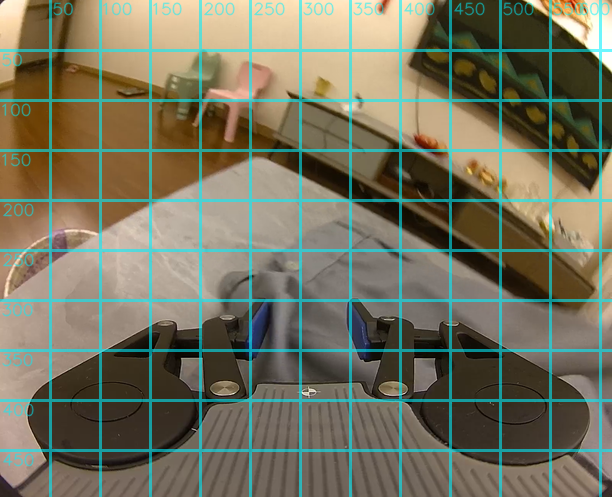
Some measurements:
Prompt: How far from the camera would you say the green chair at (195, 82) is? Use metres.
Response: 1.81 m

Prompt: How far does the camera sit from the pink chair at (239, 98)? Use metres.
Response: 1.76 m

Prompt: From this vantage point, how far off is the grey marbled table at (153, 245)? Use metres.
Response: 0.28 m

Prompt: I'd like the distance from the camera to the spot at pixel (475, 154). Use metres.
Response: 1.55 m

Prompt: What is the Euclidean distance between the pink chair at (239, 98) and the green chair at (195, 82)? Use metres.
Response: 0.45 m

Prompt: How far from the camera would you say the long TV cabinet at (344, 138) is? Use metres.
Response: 1.50 m

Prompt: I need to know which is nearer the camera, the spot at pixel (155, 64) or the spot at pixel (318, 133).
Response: the spot at pixel (318, 133)

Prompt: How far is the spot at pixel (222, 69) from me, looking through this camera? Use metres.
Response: 1.95 m

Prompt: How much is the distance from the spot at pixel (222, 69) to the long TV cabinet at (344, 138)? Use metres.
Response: 1.33 m

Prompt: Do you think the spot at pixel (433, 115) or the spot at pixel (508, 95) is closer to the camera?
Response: the spot at pixel (508, 95)

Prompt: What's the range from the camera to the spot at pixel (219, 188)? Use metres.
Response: 0.41 m

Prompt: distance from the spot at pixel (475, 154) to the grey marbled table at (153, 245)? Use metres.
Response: 1.85 m

